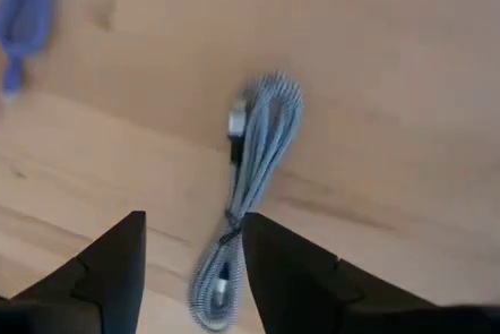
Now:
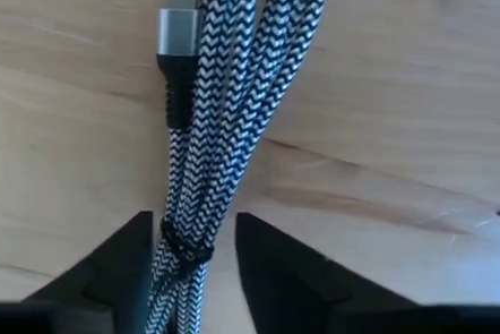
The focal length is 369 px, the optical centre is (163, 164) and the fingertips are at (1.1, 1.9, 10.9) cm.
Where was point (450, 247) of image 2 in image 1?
[390, 237]
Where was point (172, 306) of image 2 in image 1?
[228, 252]
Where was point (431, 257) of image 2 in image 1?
[378, 242]
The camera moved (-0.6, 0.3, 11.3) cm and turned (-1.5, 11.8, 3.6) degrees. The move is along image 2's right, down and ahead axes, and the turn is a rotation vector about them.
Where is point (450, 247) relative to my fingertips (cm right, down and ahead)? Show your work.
Match in image 1: (390, 237)
Lens distortion: small
Corrected for the turn = (390, 237) rotated by (1.5, -11.8, -3.6) degrees = (298, 210)
Disparity in x = 298 - 450 = -152 px
Pixels from centre = 298 - 163 = 135 px
Depth = (focal length * move right - pixels from centre * move ahead) / disparity = (369 * (-0.6) - 135 * 11.3) / (-152) = (-221.4 - 1525.5) / (-152) = -1746.9 / (-152) = 11.5 cm
Right of the camera ~ 9.1 cm
Down from the camera ~ 2.6 cm
From the fingertips = (right, down, depth) - fingertips = (9.1, 2.6, 11.5) - (1.1, 1.9, 10.9) = (8.0, 0.7, 0.6) cm
Between the fingers? no
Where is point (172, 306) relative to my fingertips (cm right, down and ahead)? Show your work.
Match in image 1: (228, 252)
Lens distortion: small
Corrected for the turn = (228, 252) rotated by (1.5, -11.8, -3.6) degrees = (156, 239)
Disparity in y = 239 - 306 = -67 px
Pixels from centre = 239 - 164 = 75 px
Depth = (focal length * move down - pixels from centre * move ahead) / disparity = (369 * 0.3 - 75 * 11.3) / (-67) = (110.7 - 847.5) / (-67) = -736.8 / (-67) = 11.0 cm
Right of the camera = (x - centre x) * depth / focal length = (172 - 163) * 11.0 / 369 = 0.3 cm
Down from the camera = (y - centre y) * depth / focal length = (306 - 164) * 11.0 / 369 = 4.2 cm
From the fingertips = (right, down, depth) - fingertips = (0.3, 4.2, 11.0) - (1.1, 1.9, 10.9) = (-0.8, 2.3, 0.1) cm
Between the fingers? no
